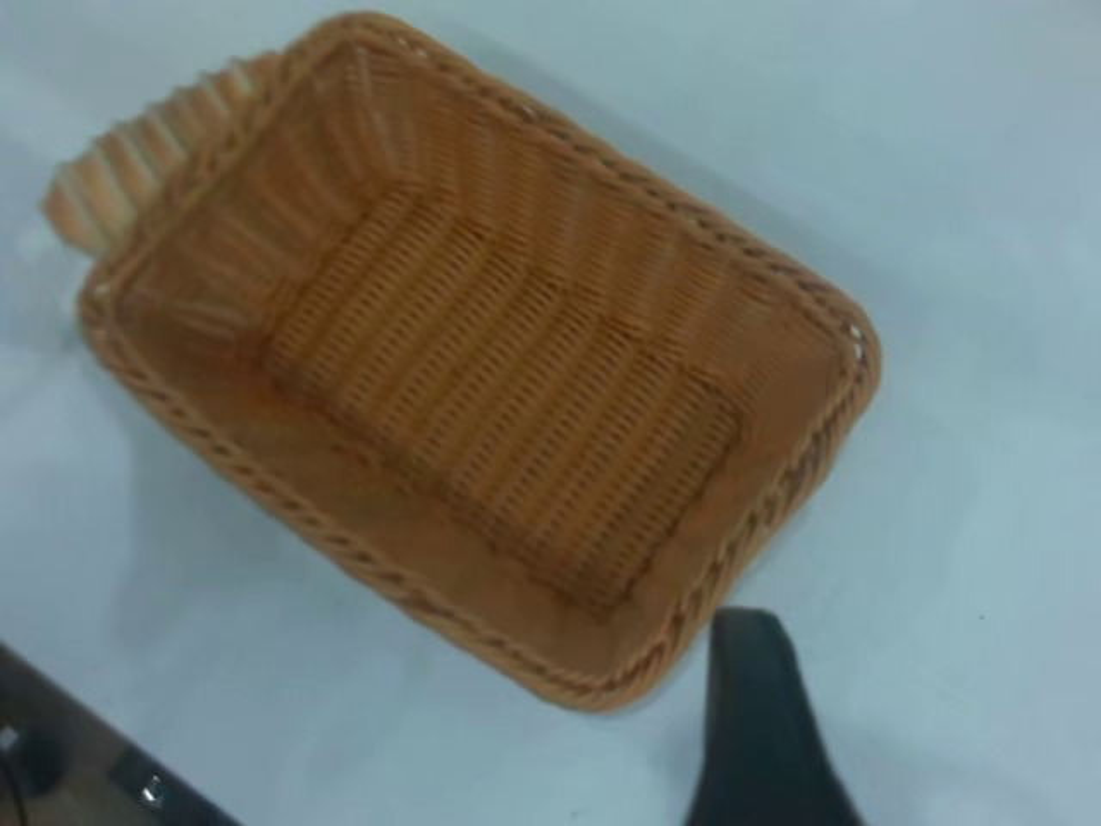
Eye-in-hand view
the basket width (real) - 8.4 inches
